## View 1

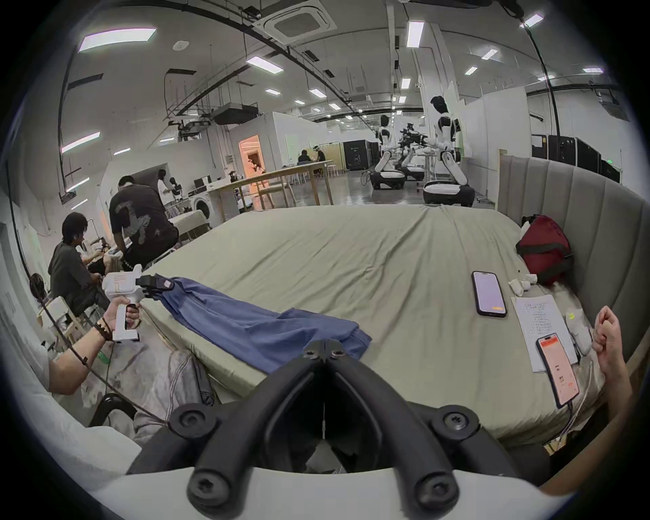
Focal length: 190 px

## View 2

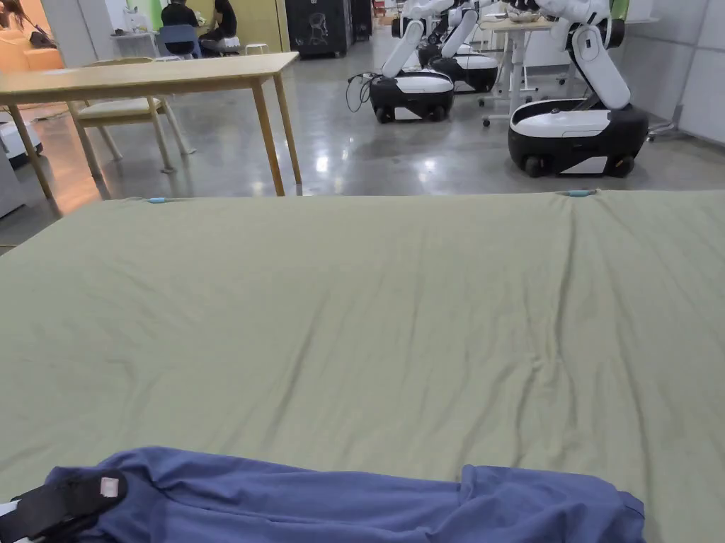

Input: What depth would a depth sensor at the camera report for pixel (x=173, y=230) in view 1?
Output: Somewhere near 1.32 metres.
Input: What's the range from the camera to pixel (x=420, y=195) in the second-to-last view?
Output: I'd estimate 3.06 metres.
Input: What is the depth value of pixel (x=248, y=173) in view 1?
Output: 7.29 metres or so.
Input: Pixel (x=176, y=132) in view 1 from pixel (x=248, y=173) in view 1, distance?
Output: Approximately 3.70 metres.
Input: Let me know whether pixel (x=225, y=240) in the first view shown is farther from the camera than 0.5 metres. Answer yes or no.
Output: yes
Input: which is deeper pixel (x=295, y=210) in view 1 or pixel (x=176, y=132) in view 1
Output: It would be pixel (x=176, y=132) in view 1.
